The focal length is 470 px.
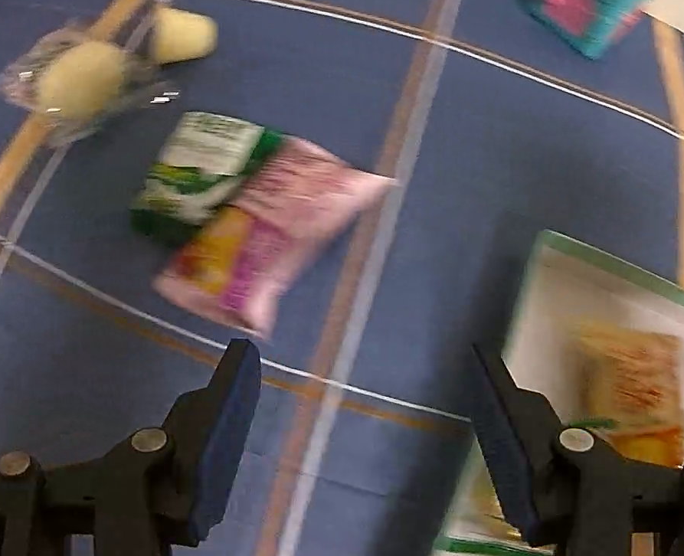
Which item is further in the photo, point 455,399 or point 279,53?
point 279,53

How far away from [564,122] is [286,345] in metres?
0.22

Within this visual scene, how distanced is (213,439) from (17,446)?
0.627ft

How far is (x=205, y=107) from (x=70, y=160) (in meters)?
0.09

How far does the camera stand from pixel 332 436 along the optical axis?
0.679 ft

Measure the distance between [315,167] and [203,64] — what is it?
4.87 inches

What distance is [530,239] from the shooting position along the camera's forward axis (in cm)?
24.0

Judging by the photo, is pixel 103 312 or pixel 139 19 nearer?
pixel 103 312

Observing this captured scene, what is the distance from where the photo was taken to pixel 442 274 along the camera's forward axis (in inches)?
9.13

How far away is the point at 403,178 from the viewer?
0.25 m

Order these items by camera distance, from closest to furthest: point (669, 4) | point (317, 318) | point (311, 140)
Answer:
point (317, 318) < point (311, 140) < point (669, 4)

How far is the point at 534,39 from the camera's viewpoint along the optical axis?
0.952 ft

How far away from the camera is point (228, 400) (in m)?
0.09

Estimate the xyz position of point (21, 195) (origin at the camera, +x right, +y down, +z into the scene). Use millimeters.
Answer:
(-192, -44, 231)

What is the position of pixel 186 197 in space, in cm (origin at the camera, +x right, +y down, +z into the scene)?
(-7.3, -3.6, 21.1)

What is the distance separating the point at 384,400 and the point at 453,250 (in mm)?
83

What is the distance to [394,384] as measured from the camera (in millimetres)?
215

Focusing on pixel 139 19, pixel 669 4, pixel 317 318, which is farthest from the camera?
pixel 669 4

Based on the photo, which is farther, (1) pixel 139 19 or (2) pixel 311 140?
(1) pixel 139 19

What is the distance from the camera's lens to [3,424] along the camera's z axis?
19.3cm

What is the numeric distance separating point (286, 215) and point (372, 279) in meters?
0.06

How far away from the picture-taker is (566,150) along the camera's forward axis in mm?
260

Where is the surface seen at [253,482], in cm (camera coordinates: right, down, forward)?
(-4.0, 9.3, 19.8)
